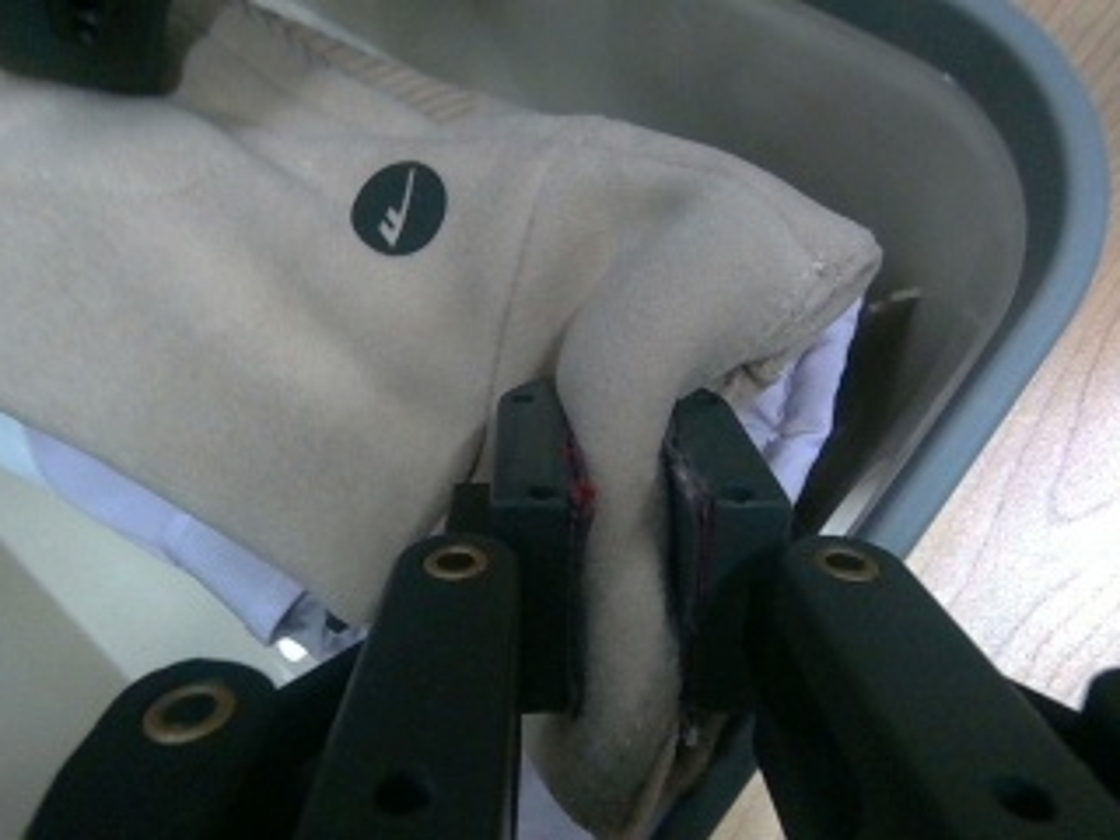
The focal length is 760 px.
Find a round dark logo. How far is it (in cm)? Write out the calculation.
Location: (397, 208)
Endpoints: (365, 243), (435, 173)
Size in pixels = √((435 - 365)² + (243 - 173)²) = 99 px
Real size ≈ 1.6 cm
Depth = focal length × real size / size in pixels = 760 × 1.6 / 99 = 12.3 cm
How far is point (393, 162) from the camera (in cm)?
12.8
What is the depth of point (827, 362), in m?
0.110
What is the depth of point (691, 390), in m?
0.097
